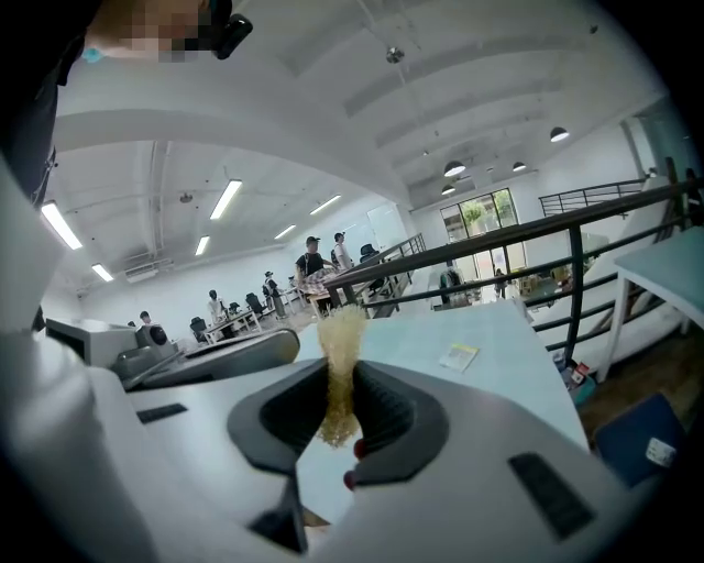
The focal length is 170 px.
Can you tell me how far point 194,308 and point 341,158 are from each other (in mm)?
5978

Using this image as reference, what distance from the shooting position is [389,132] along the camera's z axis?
305.2cm

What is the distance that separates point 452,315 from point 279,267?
21.525 ft

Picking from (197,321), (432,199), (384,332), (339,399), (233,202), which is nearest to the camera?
(339,399)

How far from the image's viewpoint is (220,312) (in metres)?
3.451

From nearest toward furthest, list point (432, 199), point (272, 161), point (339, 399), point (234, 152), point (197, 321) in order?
1. point (339, 399)
2. point (234, 152)
3. point (272, 161)
4. point (197, 321)
5. point (432, 199)

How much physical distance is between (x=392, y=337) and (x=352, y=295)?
0.559 m

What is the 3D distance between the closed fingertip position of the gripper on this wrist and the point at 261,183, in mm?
4647

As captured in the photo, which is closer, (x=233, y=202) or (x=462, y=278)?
(x=233, y=202)

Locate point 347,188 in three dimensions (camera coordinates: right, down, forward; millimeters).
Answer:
(139, -2935, 4907)

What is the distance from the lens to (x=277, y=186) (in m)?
3.964

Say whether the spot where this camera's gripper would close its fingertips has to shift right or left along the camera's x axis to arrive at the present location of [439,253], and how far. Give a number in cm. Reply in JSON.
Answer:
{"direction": "right", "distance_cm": 52.2}

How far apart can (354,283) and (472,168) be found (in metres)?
6.629

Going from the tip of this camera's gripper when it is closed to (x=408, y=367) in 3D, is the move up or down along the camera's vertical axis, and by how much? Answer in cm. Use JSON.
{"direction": "down", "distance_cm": 23.0}

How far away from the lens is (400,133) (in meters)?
3.121

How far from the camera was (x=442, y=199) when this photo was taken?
525.5cm

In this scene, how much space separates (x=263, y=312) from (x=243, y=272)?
1761 millimetres

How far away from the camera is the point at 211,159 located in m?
2.087

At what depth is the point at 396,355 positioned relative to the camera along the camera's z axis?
1.850 feet

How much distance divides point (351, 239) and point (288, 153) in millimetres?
4293

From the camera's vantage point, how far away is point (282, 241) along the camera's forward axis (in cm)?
619.2

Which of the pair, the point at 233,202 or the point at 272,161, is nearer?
the point at 272,161

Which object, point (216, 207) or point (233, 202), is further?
point (233, 202)

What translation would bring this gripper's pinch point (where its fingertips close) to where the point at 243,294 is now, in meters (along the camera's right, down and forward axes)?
(-3.650, 0.456, 5.508)

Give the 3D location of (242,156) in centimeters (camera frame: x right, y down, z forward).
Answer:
(-189.8, -235.3, 243.7)

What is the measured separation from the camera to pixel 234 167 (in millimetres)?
2590

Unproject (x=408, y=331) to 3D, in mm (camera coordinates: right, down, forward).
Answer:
(289, 225, 683)
